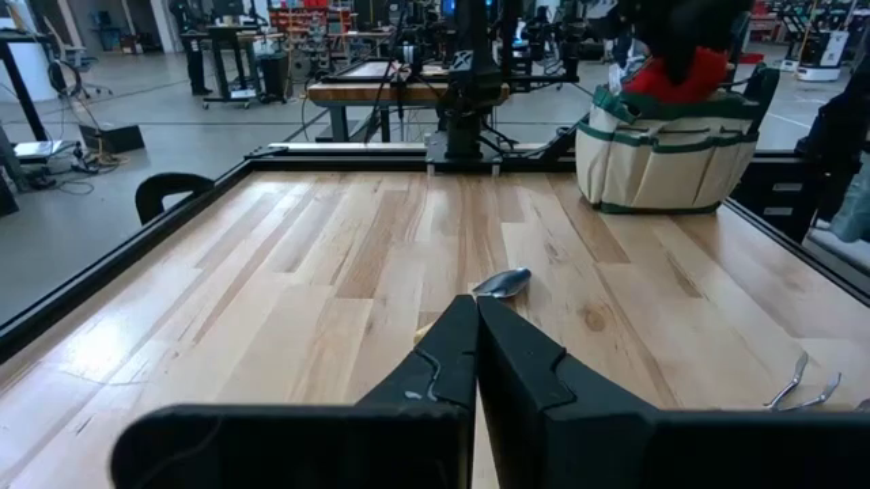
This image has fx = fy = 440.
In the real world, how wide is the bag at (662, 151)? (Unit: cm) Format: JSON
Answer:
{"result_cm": 13.7}
